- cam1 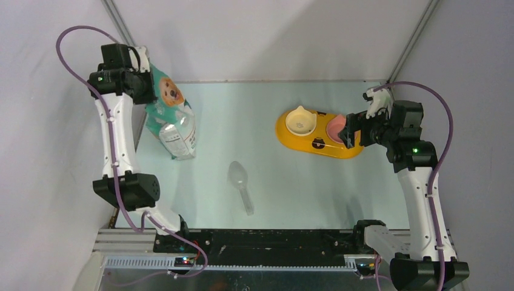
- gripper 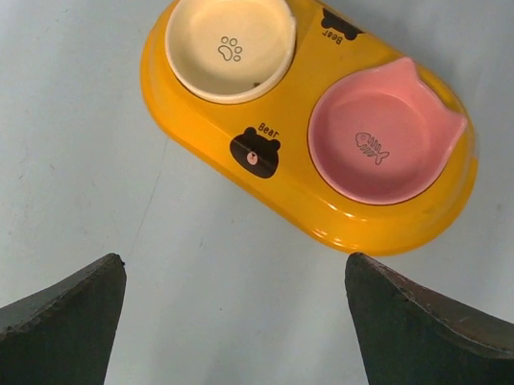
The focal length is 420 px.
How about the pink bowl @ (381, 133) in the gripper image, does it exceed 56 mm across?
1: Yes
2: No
1
